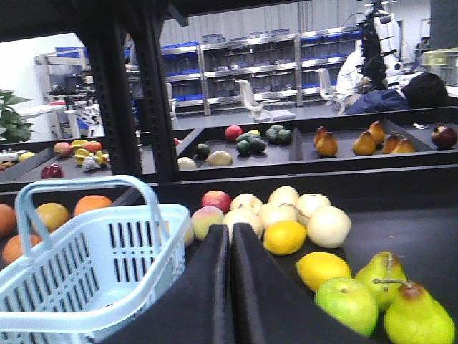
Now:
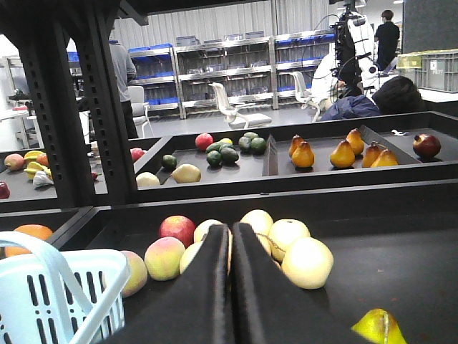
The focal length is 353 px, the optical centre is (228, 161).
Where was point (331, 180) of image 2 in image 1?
[352, 164]
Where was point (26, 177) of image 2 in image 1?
[74, 162]
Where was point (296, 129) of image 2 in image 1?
[320, 123]
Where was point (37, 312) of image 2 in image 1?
[115, 252]
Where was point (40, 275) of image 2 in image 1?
[119, 223]
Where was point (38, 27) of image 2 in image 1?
[101, 29]
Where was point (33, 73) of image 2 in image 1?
[98, 68]
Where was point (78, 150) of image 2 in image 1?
[130, 135]
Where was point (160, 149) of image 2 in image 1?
[194, 139]
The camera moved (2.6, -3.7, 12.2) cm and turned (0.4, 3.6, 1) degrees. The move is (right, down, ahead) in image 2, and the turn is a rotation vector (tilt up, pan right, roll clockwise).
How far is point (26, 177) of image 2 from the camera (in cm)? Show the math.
Same point in image 1: (74, 162)
Lens distortion: small
Corrected for the turn = (74, 162) rotated by (-0.4, -3.6, -1) degrees = (47, 167)
Parallax in x = 47 - 26 = 21 px
Pixels from centre = 47 - 228 = -181 px
Depth = (focal length * move right - pixels from centre * move ahead) / parallax = (353 * 2.6 - (-181) * 12.2) / 21 = (917.8 - (-2208.2)) / 21 = 3126 / 21 = 148.9 cm
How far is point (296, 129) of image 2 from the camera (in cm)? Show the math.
Same point in image 1: (320, 123)
Lens distortion: small
Corrected for the turn = (320, 123) rotated by (-0.4, -3.6, -1) degrees = (296, 125)
Parallax in y = 125 - 129 = -4 px, too small to triangulate
Depth ~ 157.7 cm
